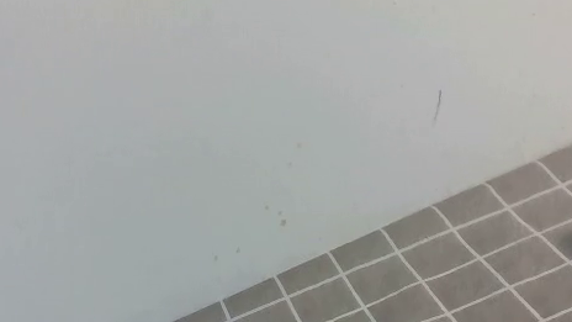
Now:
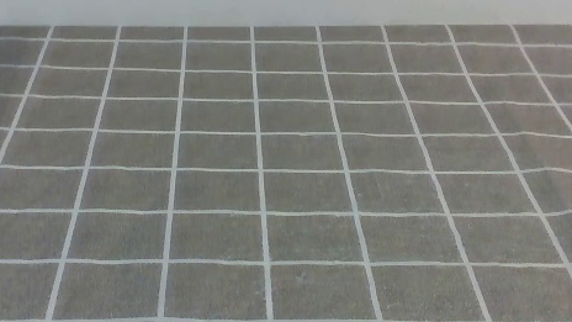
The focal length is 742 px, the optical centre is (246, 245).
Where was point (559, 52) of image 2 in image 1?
[432, 245]
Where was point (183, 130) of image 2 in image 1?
out of view
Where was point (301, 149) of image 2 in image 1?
out of view
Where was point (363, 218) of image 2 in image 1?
out of view
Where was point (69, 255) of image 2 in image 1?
out of view
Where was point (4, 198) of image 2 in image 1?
out of view
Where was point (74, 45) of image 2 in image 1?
out of view
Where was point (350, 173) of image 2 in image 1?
out of view
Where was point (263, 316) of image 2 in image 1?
out of view
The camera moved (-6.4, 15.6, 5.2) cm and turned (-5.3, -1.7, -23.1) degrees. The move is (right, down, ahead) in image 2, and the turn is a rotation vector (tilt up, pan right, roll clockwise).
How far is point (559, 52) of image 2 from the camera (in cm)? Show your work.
Same point in image 1: (432, 245)
Lens distortion: small
Corrected for the turn = (432, 245) rotated by (5.3, 1.7, 23.1) degrees = (454, 256)
Parallax in y = 256 - 52 = 204 px
Pixels from centre = 256 - 245 = 11 px
Depth = (focal length * move down - pixels from centre * move ahead) / parallax = (742 * 15.6 - 11 * 5.2) / 204 = (11575.2 - 57.2) / 204 = 11518 / 204 = 56.5 cm
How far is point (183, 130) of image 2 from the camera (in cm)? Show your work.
Same point in image 1: out of view, so can't triangulate
Depth: about 47.5 cm
